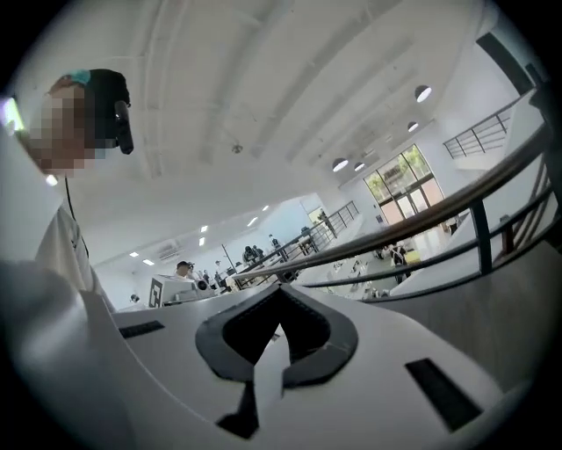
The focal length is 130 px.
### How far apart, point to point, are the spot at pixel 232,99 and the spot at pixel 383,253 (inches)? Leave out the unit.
271.1

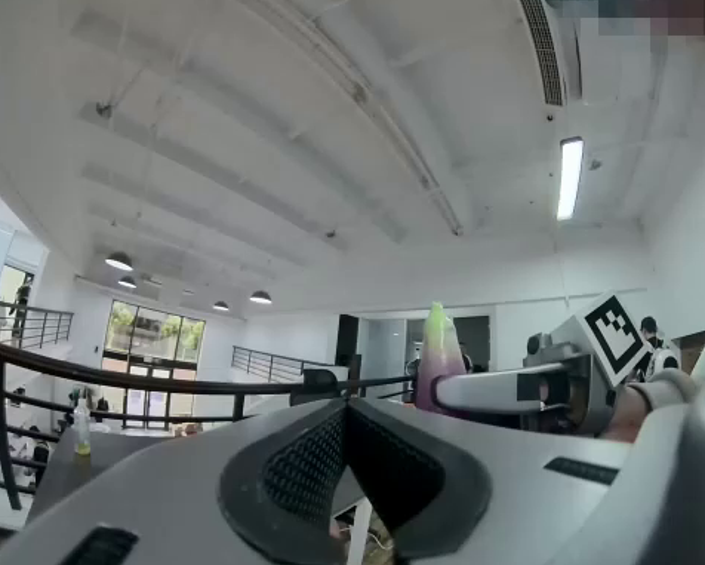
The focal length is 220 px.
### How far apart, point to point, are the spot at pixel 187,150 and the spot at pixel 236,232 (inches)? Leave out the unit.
78.5

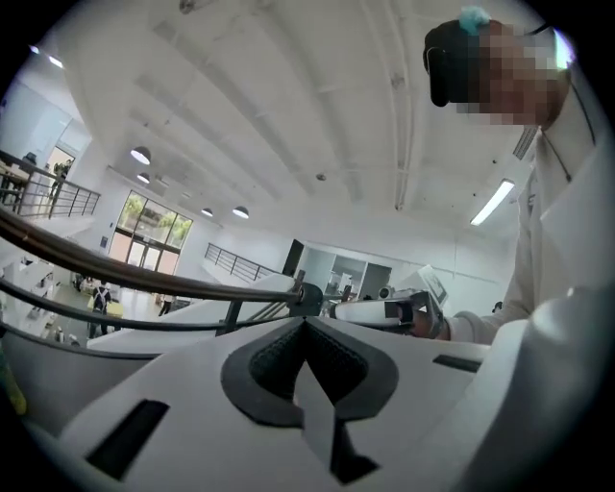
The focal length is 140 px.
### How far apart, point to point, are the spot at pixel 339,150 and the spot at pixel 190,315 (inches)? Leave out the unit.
138.8

